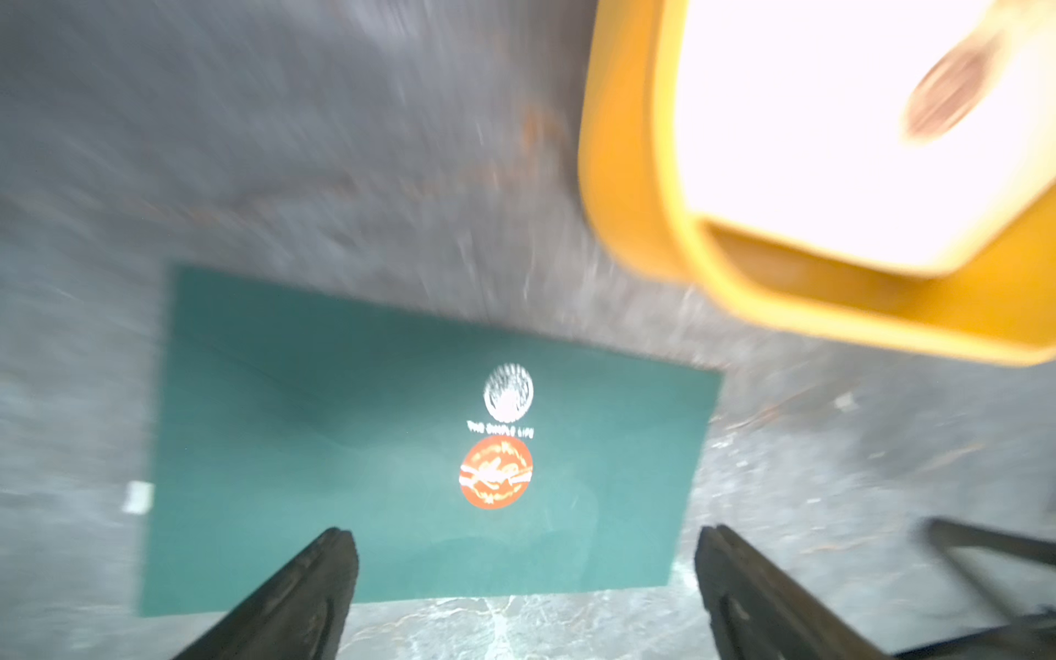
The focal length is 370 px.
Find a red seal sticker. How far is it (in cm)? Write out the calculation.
Pixel: (496, 466)
Edges: (490, 509), (501, 436)
Size in the image = sqrt((501 - 490)^2 + (509 - 436)^2) = 74 px
Real size ≈ 3.1 cm
Depth = focal length * real size / size in the image = 370 * 3.1 / 74 = 15.5 cm
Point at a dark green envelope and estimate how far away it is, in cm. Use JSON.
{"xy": [320, 395], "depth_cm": 12.8}
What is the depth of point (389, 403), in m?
0.14
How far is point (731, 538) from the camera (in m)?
0.09
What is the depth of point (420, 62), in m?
0.12
